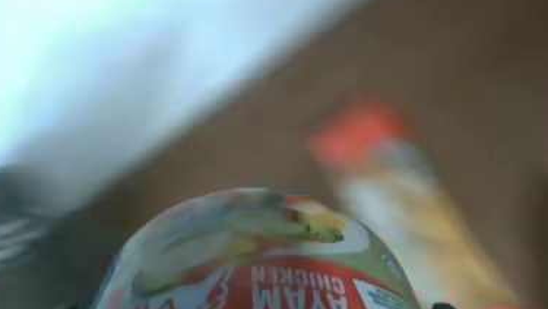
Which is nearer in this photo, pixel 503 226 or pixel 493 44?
pixel 503 226

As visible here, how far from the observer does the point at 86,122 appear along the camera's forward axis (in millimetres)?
568

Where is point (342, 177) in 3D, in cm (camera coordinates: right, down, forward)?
(7.2, 2.4, 50.0)

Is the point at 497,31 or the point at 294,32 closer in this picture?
the point at 497,31

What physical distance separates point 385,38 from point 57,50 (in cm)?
35.9

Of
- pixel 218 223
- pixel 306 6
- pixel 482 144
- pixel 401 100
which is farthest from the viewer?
pixel 306 6

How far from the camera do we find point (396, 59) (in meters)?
0.543

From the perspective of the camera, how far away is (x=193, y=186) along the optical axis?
0.613 m

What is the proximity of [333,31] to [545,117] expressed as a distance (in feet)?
0.838

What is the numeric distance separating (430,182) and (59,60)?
0.393 meters

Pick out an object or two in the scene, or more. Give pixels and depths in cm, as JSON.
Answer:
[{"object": "seasoning tub", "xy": [263, 287], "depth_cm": 6.5}]

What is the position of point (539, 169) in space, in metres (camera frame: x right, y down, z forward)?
(0.248, 0.014, 0.449)

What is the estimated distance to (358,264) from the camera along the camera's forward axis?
2.99 inches

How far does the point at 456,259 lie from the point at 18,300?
1.497 feet

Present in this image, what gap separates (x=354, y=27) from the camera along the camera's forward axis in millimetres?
578

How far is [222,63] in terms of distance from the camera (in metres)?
0.596

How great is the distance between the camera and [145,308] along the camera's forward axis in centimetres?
6.7

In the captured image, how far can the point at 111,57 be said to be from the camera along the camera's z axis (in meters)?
0.508
